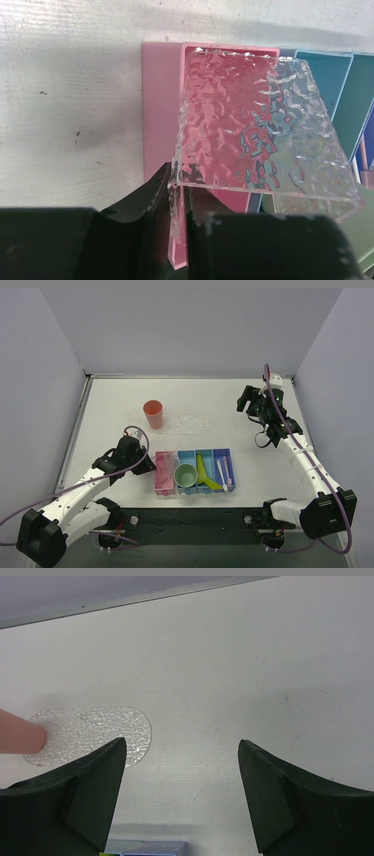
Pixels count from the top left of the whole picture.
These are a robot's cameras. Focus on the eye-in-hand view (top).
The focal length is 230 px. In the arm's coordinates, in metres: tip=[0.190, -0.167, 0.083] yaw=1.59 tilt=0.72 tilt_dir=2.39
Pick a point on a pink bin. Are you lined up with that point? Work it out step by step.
Pink bin: pixel (159, 117)
Going straight down, the gripper lands at: (157, 150)
Gap right in the image ~ 0.003 m
Gap up in the image ~ 0.027 m
Image right, in the arm's axes = (cos(yaw), sin(yaw)) = (cos(1.59), sin(1.59)) = (-0.019, 1.000)
Image up, in the arm's axes = (-sin(yaw), cos(yaw)) = (-1.000, -0.019)
Move = gap right * image right + gap up * image up = 0.003 * (-0.019, 1.000) + 0.027 * (-1.000, -0.019) = (-0.027, 0.002) m
New position = tip + move = (0.190, -0.167) + (-0.027, 0.002) = (0.163, -0.165) m
Length of the move = sqrt((-0.027)**2 + 0.002**2) = 0.027 m
Lined up (within 0.02 m)? 0.027 >= 0.02, so no
